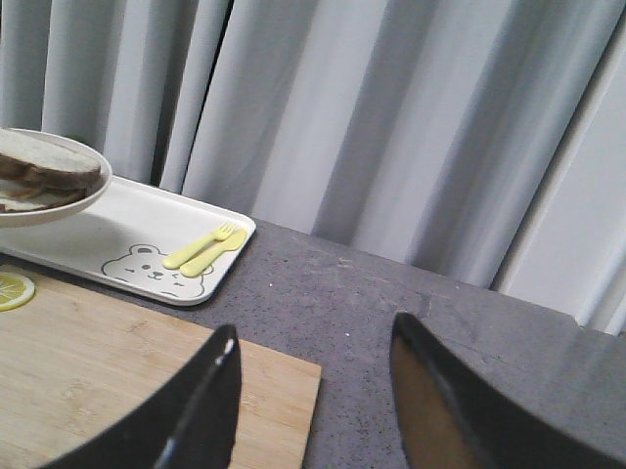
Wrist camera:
Input: When a scanner sweeps this picture from top to bottom, does it reach the bread at (x=31, y=161) later than the lemon at (x=16, y=287)?
Output: no
Input: Splitting the image down the middle, would the left piece hold more or less of the lemon at (x=16, y=287) than the right piece?
Output: more
Input: Scanning the photo from its right edge to its left, does the centre come before or after the lemon at (x=16, y=287)?
Output: before
